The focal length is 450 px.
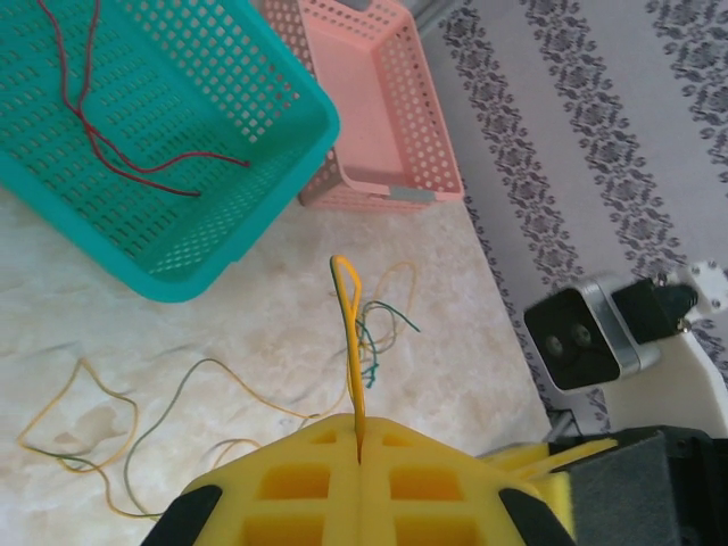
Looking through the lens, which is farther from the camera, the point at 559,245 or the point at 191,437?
the point at 559,245

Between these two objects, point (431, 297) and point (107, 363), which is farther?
point (431, 297)

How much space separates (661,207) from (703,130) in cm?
10.5

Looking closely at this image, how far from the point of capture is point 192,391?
370 millimetres

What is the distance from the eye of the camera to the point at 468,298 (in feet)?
2.17

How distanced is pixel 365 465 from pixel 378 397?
1.439 feet

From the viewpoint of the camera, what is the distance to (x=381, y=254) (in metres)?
0.57

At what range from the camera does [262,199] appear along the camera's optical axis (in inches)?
13.72

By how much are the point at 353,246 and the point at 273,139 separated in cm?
15.6

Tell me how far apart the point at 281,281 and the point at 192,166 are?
14.0cm

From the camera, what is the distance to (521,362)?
0.70 m

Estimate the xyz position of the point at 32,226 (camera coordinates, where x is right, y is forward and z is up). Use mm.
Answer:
(-241, 329, 37)

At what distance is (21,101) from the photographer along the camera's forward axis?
345 mm

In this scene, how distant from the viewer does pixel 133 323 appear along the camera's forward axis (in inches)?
13.98

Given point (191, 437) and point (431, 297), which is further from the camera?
point (431, 297)

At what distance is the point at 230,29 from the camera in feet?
1.31

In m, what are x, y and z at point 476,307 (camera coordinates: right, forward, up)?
(0.178, 0.667, -0.046)
